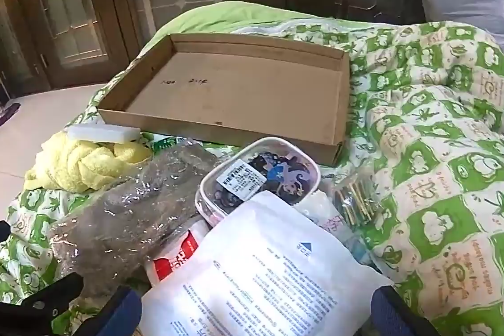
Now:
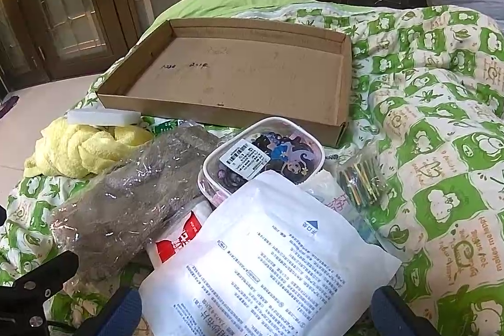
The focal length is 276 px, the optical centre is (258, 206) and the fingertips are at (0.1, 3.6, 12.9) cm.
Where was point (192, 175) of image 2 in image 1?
[189, 194]
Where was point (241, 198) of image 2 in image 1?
[236, 219]
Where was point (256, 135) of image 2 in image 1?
[253, 155]
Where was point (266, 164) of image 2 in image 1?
[262, 185]
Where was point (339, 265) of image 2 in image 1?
[332, 287]
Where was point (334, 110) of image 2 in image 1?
[332, 129]
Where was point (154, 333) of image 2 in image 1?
out of view
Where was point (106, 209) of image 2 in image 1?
[105, 226]
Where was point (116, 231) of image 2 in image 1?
[115, 248]
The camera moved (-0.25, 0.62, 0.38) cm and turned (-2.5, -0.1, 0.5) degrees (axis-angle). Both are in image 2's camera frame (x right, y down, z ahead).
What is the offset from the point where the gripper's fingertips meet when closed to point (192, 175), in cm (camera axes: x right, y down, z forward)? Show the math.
In image 1: (189, 194)
Lens distortion: small
Without the rotation = (189, 194) rotated by (2.5, 0.1, -0.5) degrees = (189, 183)
Shift in y = 183 − 175 = 8 px, too small to triangulate
Depth ≈ 22.6 cm
Right of the camera ≈ -5.6 cm
Down from the camera ≈ -2.7 cm
From the fingertips = (right, down, depth) − fingertips = (-5.6, -2.7, 22.6) − (0.1, 3.6, 12.9) = (-5.7, -6.3, 9.7) cm
Would closing now pinch that exact spot? no
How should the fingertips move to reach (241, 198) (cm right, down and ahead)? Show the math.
In image 1: (236, 219)
Lens distortion: small
Without the rotation = (236, 219) rotated by (2.5, 0.1, -0.5) degrees = (237, 207)
Shift in y = 207 − 198 = 9 px, too small to triangulate
Depth ≈ 18.5 cm
Right of the camera = (x − centre x) × depth / focal length = (241 − 258) × 18.5 / 276 = -1.1 cm
Down from the camera = (y − centre y) × depth / focal length = (198 − 206) × 18.5 / 276 = -0.5 cm
From the fingertips = (right, down, depth) − fingertips = (-1.1, -0.5, 18.5) − (0.1, 3.6, 12.9) = (-1.2, -4.1, 5.6) cm
Would closing now pinch that exact spot? no
